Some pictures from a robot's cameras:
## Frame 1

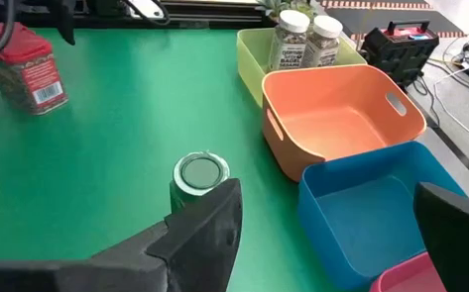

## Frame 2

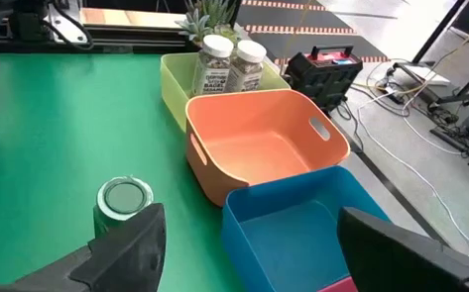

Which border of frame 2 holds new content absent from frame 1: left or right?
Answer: Right.
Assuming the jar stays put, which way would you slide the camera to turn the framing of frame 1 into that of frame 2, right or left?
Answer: Right.
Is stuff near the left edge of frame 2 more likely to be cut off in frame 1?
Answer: No.
